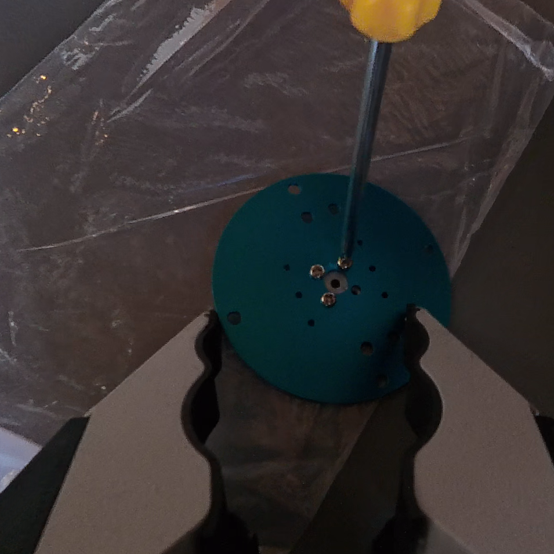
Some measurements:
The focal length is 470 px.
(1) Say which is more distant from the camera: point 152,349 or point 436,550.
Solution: point 152,349
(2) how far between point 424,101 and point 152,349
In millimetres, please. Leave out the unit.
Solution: 140
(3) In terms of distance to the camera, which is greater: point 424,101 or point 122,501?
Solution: point 424,101
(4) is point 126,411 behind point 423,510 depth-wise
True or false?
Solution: True.
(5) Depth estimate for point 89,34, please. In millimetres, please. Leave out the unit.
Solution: 210
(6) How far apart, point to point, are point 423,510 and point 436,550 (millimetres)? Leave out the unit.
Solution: 6
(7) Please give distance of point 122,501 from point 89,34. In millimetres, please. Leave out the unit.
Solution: 194
